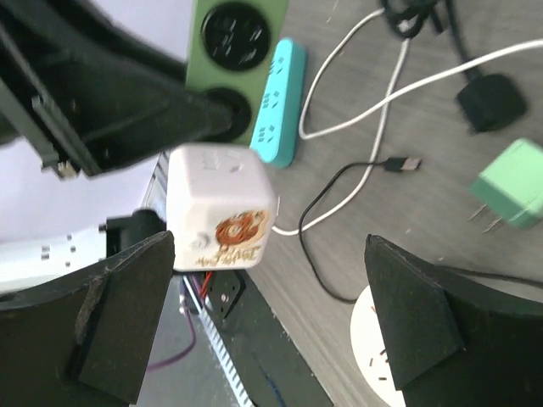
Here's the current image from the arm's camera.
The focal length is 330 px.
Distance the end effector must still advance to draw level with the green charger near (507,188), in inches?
Approx. 2.3 in.
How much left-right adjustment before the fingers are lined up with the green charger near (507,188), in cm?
Right 14.9 cm.
